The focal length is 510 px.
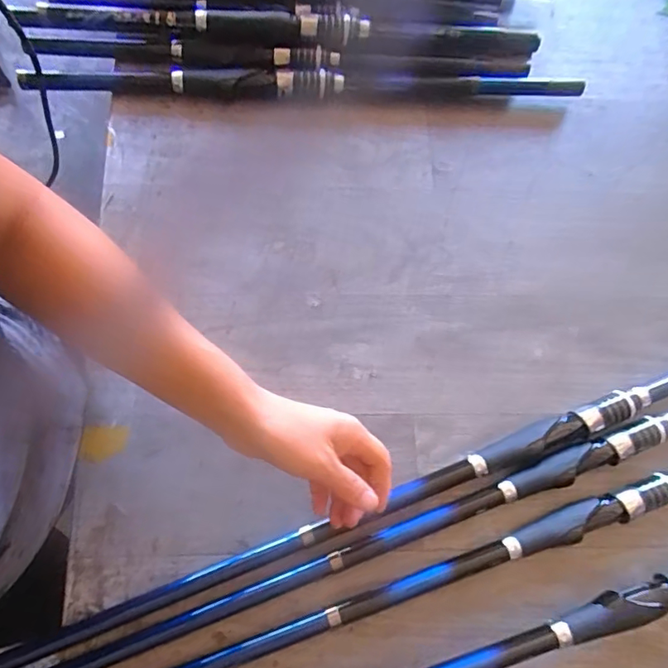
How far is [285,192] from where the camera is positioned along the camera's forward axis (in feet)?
1.854

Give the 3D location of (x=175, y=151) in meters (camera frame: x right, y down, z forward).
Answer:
(-0.176, -0.194, 0.566)

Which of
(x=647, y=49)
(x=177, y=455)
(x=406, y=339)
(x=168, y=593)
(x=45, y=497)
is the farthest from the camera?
(x=647, y=49)

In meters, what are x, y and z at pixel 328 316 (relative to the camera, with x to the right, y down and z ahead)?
(-0.009, -0.015, 0.526)

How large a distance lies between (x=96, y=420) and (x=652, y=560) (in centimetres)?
52.7

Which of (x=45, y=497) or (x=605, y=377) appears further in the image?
(x=605, y=377)

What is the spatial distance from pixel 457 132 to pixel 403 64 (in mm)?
96

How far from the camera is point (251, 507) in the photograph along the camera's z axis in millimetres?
452

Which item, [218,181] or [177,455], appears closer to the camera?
[177,455]

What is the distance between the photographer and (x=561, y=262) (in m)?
0.580

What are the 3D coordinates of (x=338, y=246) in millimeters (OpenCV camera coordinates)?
(1, -89, 558)

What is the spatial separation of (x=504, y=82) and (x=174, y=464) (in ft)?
1.830

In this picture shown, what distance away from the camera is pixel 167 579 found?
417mm

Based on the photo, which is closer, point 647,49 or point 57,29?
point 57,29

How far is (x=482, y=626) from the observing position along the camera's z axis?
1.463ft

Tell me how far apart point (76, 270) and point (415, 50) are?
47.5 cm

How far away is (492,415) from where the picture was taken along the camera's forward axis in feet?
1.677

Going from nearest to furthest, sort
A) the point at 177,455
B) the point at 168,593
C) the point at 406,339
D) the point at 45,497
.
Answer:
1. the point at 45,497
2. the point at 168,593
3. the point at 177,455
4. the point at 406,339

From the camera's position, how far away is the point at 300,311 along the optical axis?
0.523m

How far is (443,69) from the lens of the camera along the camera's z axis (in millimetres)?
624

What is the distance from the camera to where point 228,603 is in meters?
0.418

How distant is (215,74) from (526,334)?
43.9cm

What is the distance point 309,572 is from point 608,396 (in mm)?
326
